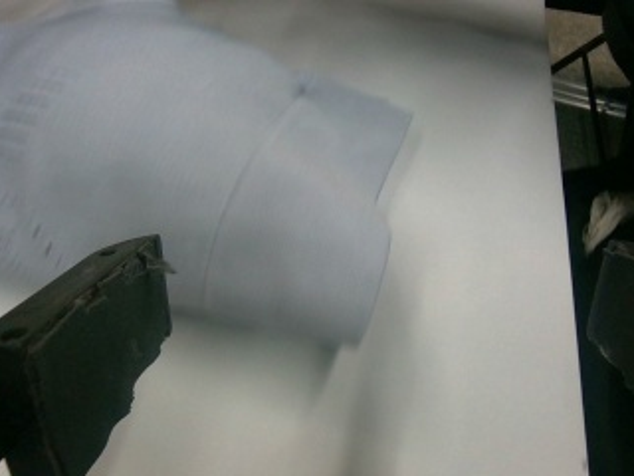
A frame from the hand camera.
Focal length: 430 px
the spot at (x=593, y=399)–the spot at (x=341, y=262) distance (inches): 4.7
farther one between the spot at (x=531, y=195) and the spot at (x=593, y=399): spot at (x=531, y=195)
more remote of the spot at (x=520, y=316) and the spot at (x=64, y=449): spot at (x=520, y=316)
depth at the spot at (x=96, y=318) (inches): 2.7
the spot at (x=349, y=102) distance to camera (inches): 9.2
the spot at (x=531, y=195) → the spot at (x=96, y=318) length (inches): 8.3
